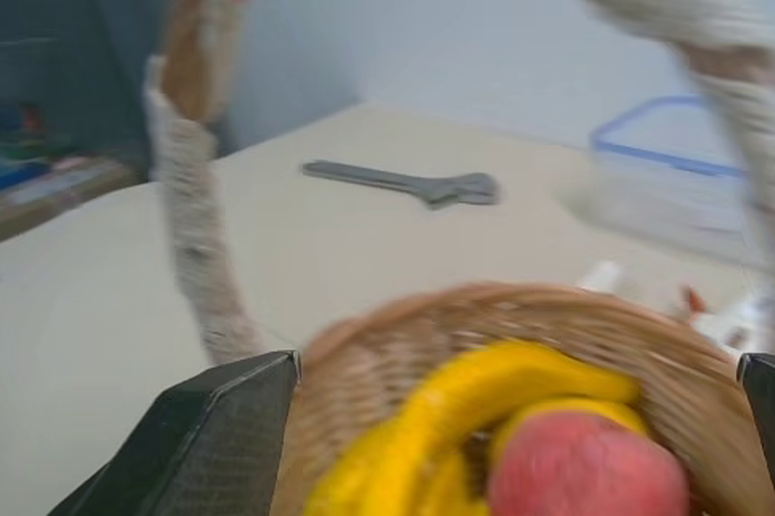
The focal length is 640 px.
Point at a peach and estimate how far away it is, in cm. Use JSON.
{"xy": [585, 497], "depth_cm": 19.8}
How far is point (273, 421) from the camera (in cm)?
9.3
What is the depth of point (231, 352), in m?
0.207
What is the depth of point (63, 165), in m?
1.017
